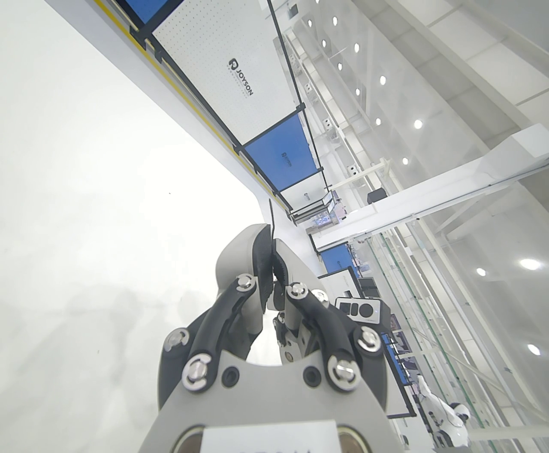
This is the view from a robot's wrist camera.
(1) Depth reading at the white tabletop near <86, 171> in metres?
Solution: 0.217
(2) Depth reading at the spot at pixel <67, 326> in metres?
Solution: 0.155
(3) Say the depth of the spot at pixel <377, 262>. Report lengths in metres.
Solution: 4.650
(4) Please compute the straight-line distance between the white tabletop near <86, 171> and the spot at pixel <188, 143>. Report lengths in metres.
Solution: 0.272
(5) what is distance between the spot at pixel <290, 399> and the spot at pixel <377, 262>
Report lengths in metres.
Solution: 5.293
